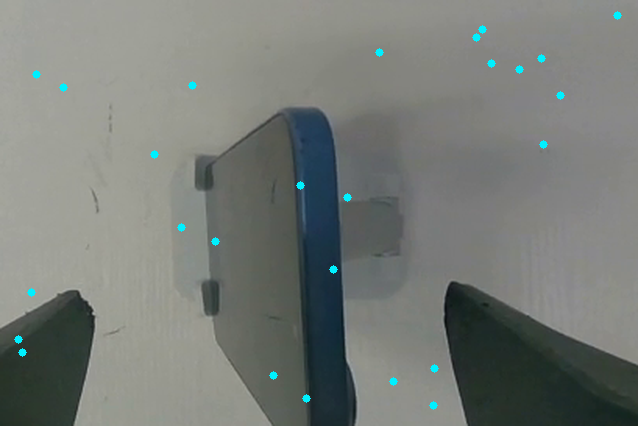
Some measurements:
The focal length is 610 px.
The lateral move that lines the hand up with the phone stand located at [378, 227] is 0.044 m right.
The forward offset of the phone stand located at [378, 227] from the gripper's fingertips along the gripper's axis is 0.077 m.
